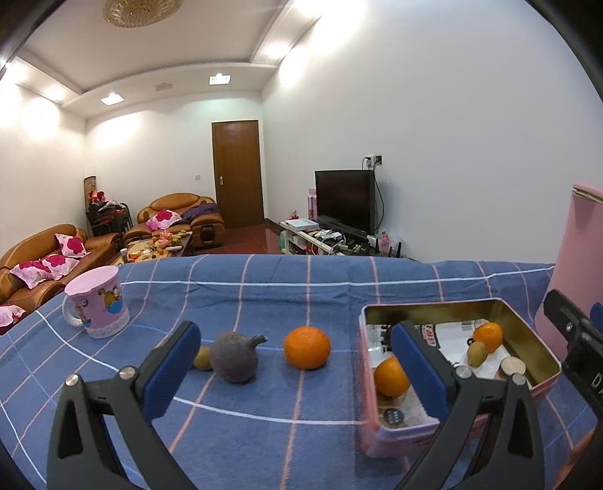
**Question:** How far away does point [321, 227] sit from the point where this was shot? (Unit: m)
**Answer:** 2.09 meters

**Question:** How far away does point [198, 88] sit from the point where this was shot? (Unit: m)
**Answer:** 3.05 meters

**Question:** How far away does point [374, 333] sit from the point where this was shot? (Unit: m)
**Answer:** 0.24 meters

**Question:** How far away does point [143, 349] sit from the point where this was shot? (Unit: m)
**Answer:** 0.23 meters

